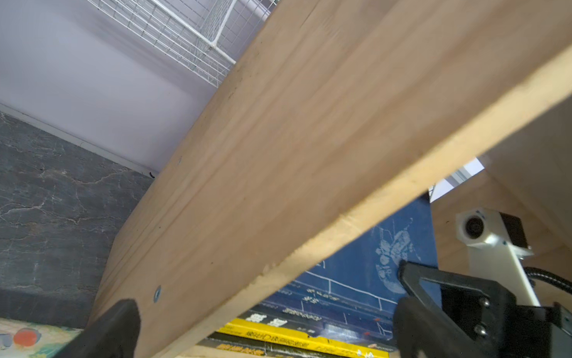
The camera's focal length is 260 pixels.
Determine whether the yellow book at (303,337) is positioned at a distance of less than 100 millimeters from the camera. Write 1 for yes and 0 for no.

0

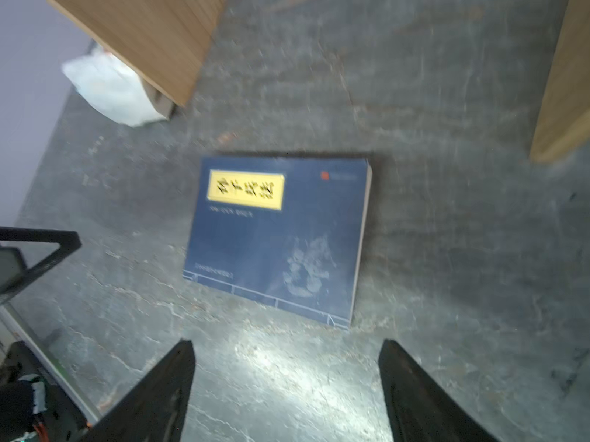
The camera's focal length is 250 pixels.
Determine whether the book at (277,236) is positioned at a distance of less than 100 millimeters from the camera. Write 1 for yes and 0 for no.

0

